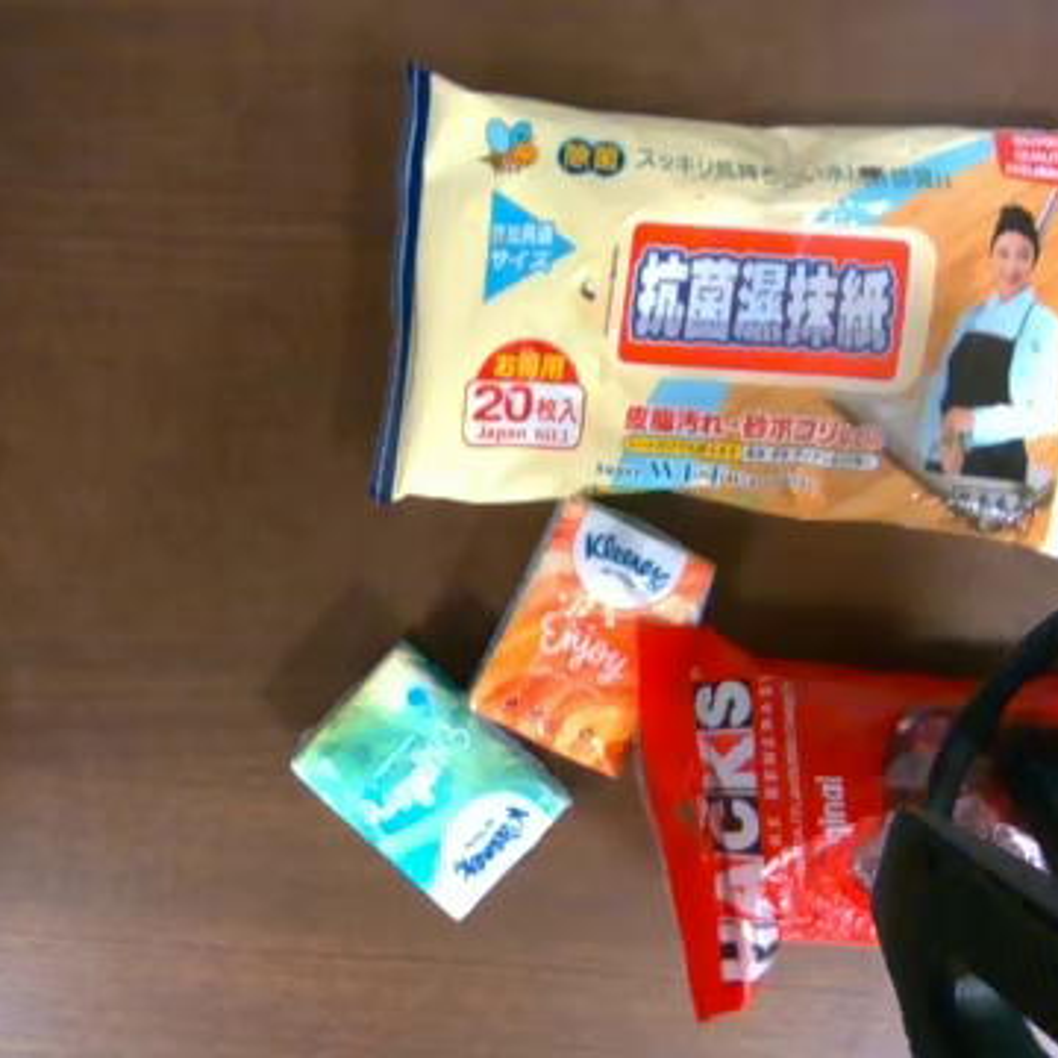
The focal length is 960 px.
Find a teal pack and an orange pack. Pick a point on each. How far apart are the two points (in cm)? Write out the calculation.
Teal pack: at (427, 780), depth ≈ 29.8 cm
Orange pack: at (618, 577), depth ≈ 29.8 cm
Offset in the image plane ≈ 8.7 cm
Depth offset = 29.8 − 29.8 = 0.0 cm
Total distance = √(offset in the image plane² + depth offset²) = √(8.7² + 0.0²) = 8.7 cm
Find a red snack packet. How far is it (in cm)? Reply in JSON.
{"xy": [780, 739], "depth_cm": 27.7}
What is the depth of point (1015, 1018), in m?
0.081
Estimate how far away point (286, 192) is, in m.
0.337
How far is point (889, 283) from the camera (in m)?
0.287
